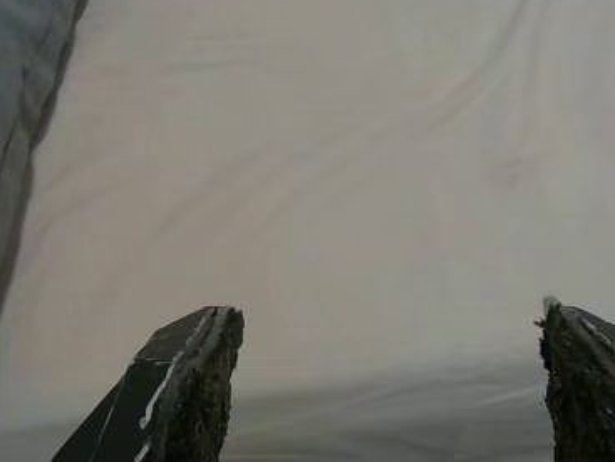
[request] Estimate the true distance between the surface at (488,25) and the surface at (305,126). [inches]
[reply] Measured point to point, the surface at (488,25) and the surface at (305,126) are 6.6 in apart.
[request] What's the camera's distance to the surface at (305,126) (inches)?
[reply] Along the camera's viewing axis, the surface at (305,126) is 18.9 in out.
[request] How far is the surface at (389,253) to the surface at (81,343) (inches)?
[reply] The distance of the surface at (389,253) from the surface at (81,343) is about 7.5 in.
[request] Please tell me the depth of the surface at (429,62) as seen from the camera. [inches]
[reply] From the lens, the surface at (429,62) is about 20.0 in away.
[request] What's the as-the-crow-flies distance from the surface at (572,415) to the surface at (389,174) (inches)?
[reply] Going straight from the surface at (572,415) to the surface at (389,174) covers 14.3 in.
[request] Give me the depth of the surface at (389,253). [inches]
[reply] In camera coordinates, the surface at (389,253) has a depth of 16.8 in.
[request] Next: the surface at (81,343) or the surface at (488,25), which is closer to the camera?
[reply] Depth-wise, of the surface at (81,343) and the surface at (488,25), the nearer is the surface at (81,343).
[request] Along the viewing direction, how far away is the surface at (389,174) (inches)?
[reply] The surface at (389,174) appears at a camera distance of 18.0 in.
